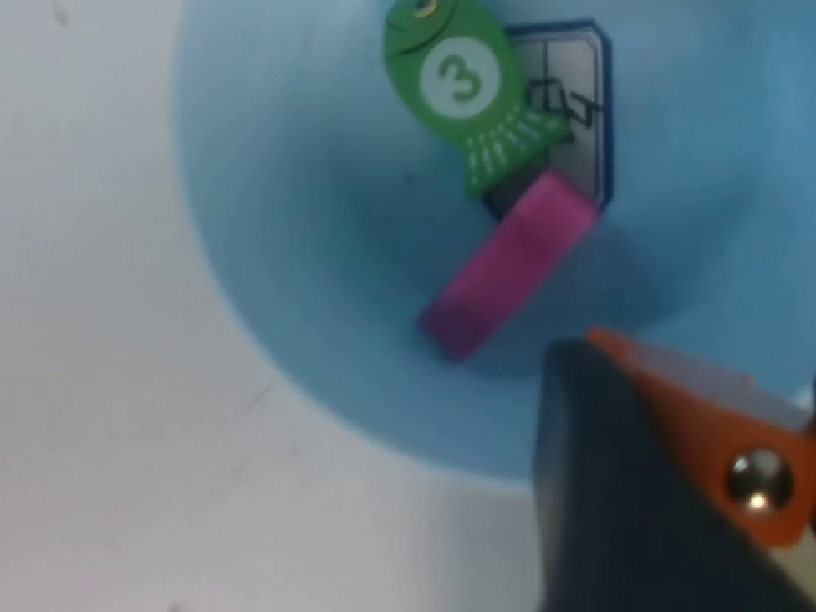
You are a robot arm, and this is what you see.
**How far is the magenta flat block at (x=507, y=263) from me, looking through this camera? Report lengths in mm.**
191 millimetres from the camera.

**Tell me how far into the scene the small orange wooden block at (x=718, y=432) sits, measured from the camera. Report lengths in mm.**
It's roughly 105 millimetres from the lens.

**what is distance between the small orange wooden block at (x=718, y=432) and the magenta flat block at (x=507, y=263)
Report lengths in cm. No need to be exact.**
It's about 9 centimetres.

